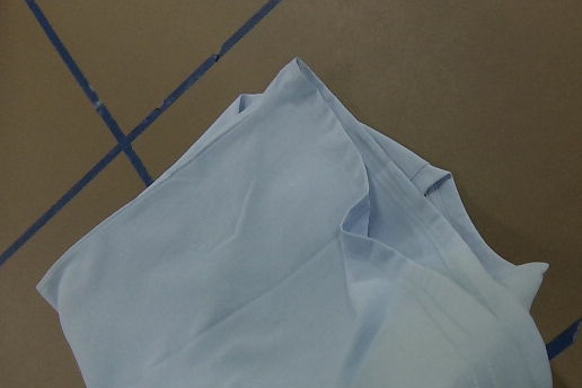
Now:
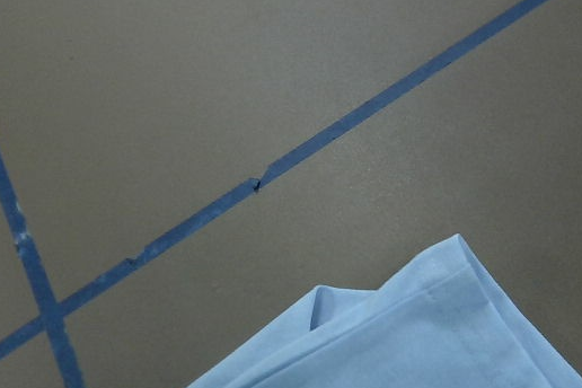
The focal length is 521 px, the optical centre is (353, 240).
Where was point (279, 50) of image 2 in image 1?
out of view
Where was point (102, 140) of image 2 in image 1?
[128, 41]
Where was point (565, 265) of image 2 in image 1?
[370, 81]
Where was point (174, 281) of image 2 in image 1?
[181, 116]
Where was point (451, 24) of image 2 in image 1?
out of view
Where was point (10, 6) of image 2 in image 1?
out of view
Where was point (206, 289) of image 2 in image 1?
[198, 118]
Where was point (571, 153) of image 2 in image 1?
[380, 16]
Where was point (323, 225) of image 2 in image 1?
[253, 75]
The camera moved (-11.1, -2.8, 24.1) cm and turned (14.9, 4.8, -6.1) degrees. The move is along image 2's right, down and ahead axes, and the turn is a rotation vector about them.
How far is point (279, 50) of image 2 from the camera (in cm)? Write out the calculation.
Same point in image 1: out of view, so can't triangulate
Depth ~ 33.5 cm
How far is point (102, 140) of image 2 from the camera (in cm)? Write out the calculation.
Same point in image 1: (128, 41)
Lens distortion: small
Corrected for the turn = (128, 41) rotated by (-14.9, -4.8, 6.1) degrees = (107, 157)
Shift in y = 157 - 140 = 17 px
Pixels from centre = 157 - 240 = -83 px
Depth = (focal length * move down - pixels from centre * move ahead) / shift = (521 * (-2.8) - (-83) * 24.1) / 17 = (-1458.8 - (-2000.3)) / 17 = 541.5 / 17 = 31.9 cm
